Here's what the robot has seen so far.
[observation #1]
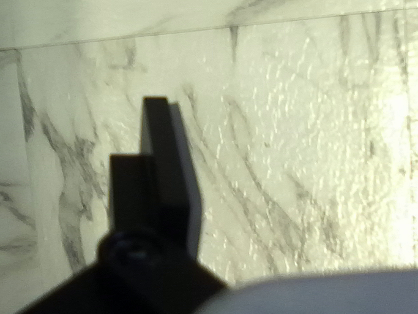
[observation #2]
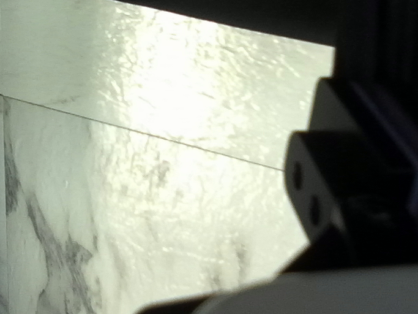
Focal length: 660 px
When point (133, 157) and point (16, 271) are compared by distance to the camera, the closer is point (133, 157).
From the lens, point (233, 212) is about 13.1 inches away.
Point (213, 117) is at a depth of 12.3 inches.
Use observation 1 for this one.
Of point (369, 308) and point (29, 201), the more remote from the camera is point (29, 201).
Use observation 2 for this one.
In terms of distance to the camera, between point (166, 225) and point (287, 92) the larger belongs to point (166, 225).
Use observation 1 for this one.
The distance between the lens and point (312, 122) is 21.8 inches.
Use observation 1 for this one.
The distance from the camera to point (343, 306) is 3.1 inches.
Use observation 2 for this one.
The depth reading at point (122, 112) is 12.8 inches.
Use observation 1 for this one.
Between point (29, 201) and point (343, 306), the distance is 19.7 inches.
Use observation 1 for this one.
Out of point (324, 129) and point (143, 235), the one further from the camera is point (324, 129).
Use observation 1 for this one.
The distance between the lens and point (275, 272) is 22.7 inches.
